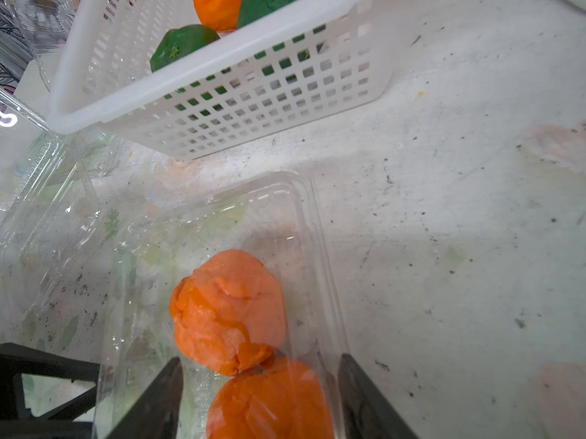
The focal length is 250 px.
[request] which way does the lumpy orange at pixel (269, 405) move in the image to get to the white basket at pixel (256, 89), up or down?
(A) down (B) up
[reply] B
[request] Advancing 7 centimeters: do the gripper fingertips pass the white basket at pixel (256, 89)?
(A) Yes (B) No
[reply] B
[request] depth check: moving the lumpy orange at pixel (269, 405) to the white basket at pixel (256, 89), does it go closer to the camera or farther from it?
(A) farther (B) closer
[reply] A
